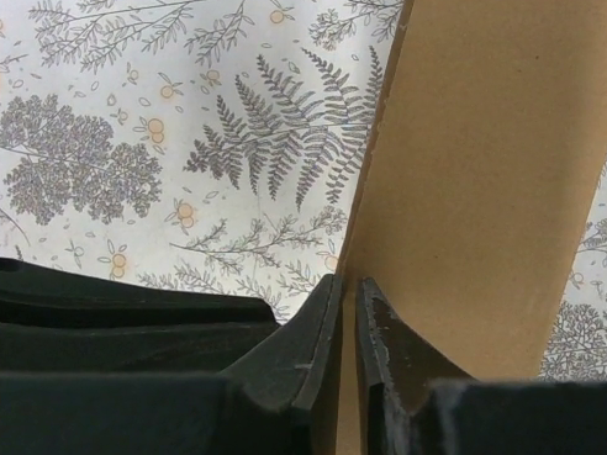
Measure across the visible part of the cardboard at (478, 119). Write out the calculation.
Actual size ≈ 6.2 cm
Edge pixels: (385, 90), (603, 158)
Size in pixels = √((603 - 385)² + (158 - 90)²) = 228 px
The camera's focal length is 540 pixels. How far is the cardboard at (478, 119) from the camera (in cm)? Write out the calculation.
Distance = focal length × actual size / size in pixels = 540 × 6.2 / 228 = 14.7 cm
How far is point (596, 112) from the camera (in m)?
0.143
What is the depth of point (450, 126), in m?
0.145
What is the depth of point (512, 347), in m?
0.151
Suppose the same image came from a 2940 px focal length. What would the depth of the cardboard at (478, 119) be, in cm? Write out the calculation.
Distance = focal length × actual size / size in pixels = 2940 × 6.2 / 228 = 79.9 cm
